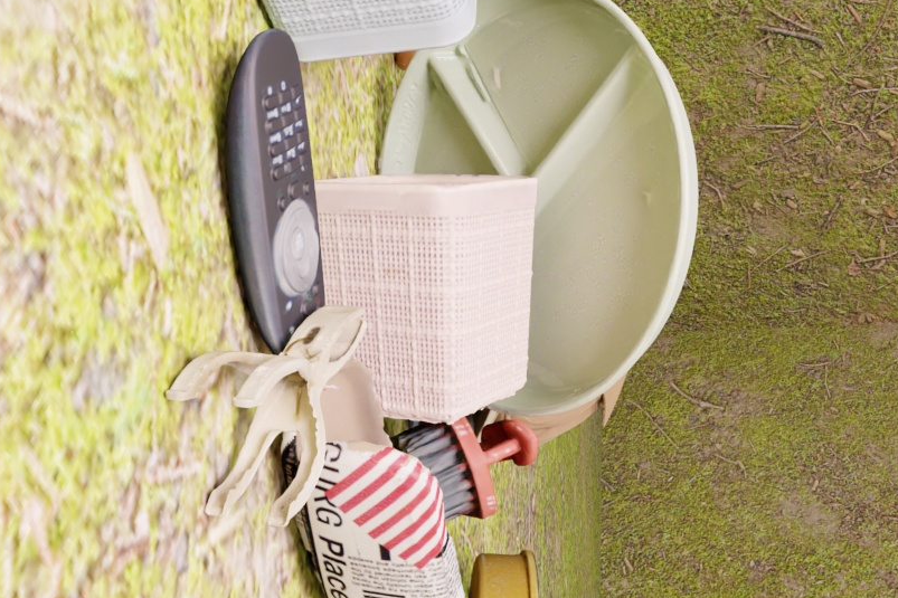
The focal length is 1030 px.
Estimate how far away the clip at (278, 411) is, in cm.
37.9
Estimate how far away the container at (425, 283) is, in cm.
50.3
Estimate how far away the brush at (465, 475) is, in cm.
55.0
